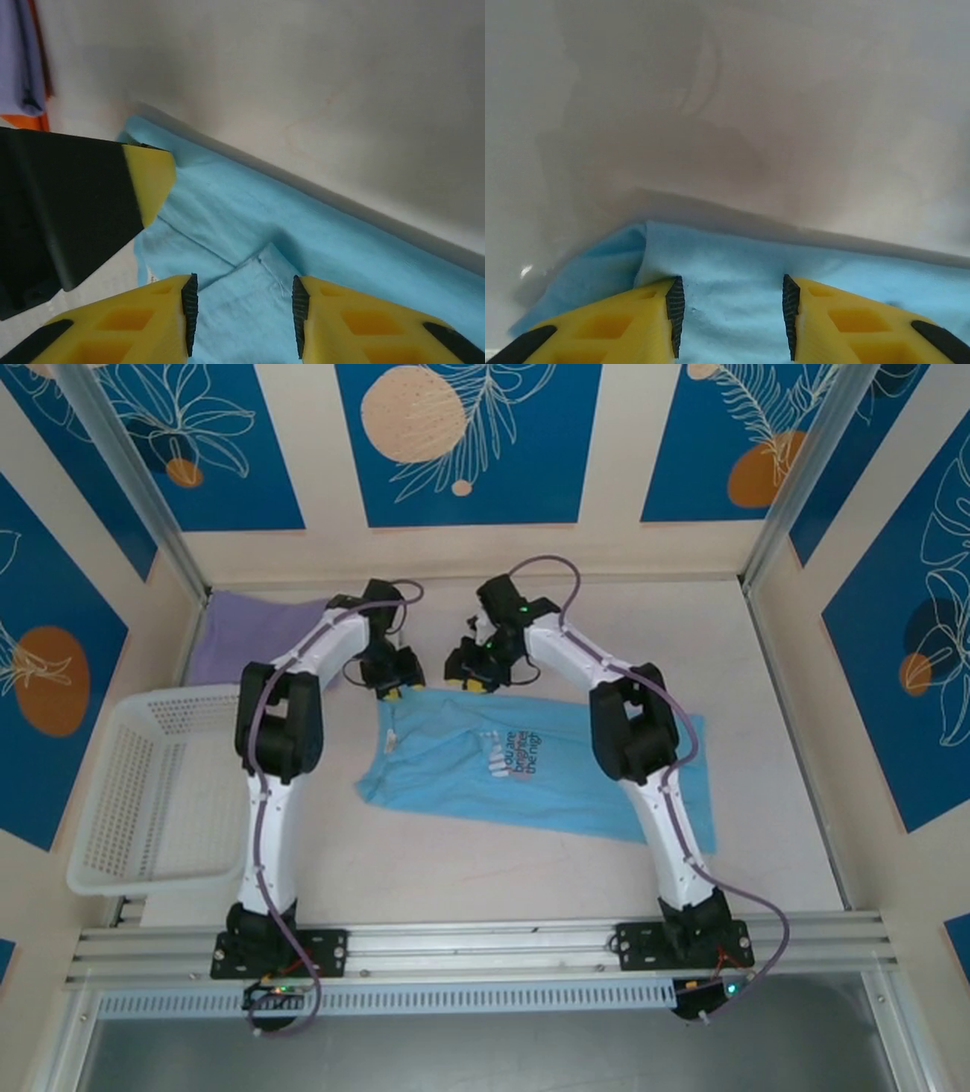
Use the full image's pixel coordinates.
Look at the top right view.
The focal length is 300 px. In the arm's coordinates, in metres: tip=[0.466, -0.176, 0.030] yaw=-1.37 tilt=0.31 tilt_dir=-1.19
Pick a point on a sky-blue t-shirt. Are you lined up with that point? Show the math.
Sky-blue t-shirt: at (735, 258)
Going straight down, the gripper lands at: (731, 290)
Error right in the image ≈ 0.001 m
Error up in the image ≈ 0.013 m
Image right, in the arm's axes = (cos(yaw), sin(yaw)) = (cos(-1.37), sin(-1.37)) = (0.199, -0.980)
Image up, in the arm's axes = (-sin(yaw), cos(yaw)) = (0.980, 0.199)
Move = error right * image right + error up * image up = 0.001 * (0.199, -0.980) + 0.013 * (0.980, 0.199) = (0.013, 0.002) m
Target = tip + move = (0.466, -0.176) + (0.013, 0.002) = (0.479, -0.174) m
Length of the move = sqrt(0.013^2 + 0.002^2) = 0.013 m
Lined up (within 0.02 m)? 0.013 < 0.02, so yes
